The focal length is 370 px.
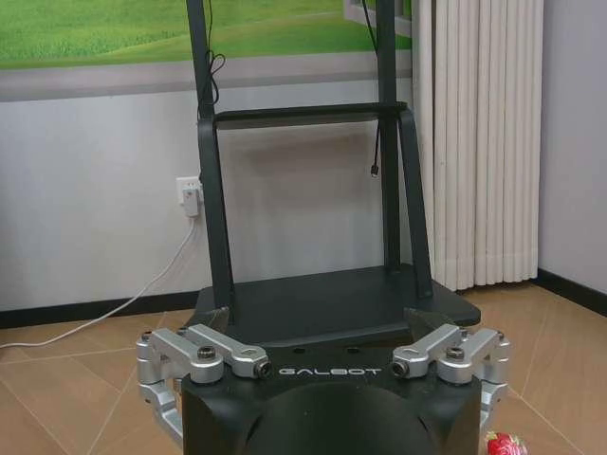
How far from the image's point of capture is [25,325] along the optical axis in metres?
1.176

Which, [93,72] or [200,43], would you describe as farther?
[93,72]

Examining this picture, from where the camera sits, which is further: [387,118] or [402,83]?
[402,83]

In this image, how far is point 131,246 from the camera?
117.7 centimetres

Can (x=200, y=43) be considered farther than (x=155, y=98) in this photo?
No

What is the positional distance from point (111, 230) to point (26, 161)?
12.17 inches

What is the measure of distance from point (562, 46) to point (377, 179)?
0.621 metres

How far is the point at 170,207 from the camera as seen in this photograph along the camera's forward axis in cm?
116.6

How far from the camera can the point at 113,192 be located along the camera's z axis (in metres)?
1.138

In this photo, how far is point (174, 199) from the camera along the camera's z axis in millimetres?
1163

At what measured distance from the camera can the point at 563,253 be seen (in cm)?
110.7

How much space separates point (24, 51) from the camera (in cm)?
103.5

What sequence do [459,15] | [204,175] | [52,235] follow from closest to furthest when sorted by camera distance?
[204,175] → [459,15] → [52,235]

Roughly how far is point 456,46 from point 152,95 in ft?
2.908

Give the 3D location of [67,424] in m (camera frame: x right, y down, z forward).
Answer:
(-0.452, 0.379, 0.723)

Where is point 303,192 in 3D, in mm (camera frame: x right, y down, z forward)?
(14, -123, 1203)

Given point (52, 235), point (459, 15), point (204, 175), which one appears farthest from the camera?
point (52, 235)

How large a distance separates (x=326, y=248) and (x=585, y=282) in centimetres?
75.7

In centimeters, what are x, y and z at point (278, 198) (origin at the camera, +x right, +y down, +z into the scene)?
(-6.5, -10.4, 119.8)

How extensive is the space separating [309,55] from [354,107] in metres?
0.355

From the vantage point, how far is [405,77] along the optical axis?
46.04 inches

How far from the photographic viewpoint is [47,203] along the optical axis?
1.122 meters

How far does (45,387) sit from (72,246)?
0.456 metres
